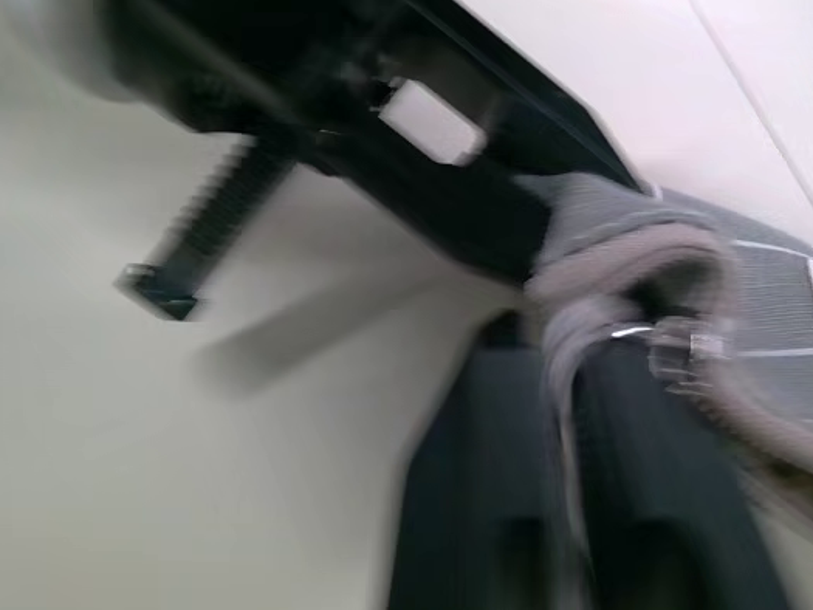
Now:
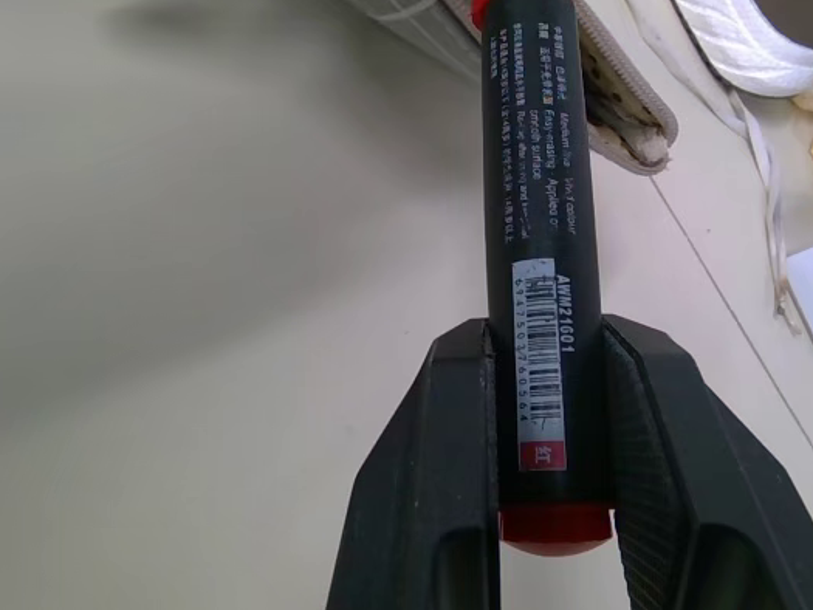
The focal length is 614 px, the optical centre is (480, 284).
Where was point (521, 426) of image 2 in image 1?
moved
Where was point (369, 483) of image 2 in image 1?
on the gripper
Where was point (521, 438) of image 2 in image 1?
moved
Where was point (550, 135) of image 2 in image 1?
moved
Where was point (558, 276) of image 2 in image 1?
moved
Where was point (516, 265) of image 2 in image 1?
moved
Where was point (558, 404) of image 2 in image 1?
moved
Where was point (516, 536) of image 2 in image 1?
on the gripper
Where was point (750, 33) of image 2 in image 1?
out of view
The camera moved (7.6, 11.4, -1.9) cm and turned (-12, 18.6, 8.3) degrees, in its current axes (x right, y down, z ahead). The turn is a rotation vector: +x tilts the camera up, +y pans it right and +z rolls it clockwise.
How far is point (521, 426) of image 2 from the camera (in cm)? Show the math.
Match in image 1: it moved, so can't triangulate
Depth by eye ~ 8.1 cm
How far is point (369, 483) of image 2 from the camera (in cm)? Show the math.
Match in image 1: it moves with the camera, so can't triangulate
Depth by eye ~ 6.4 cm
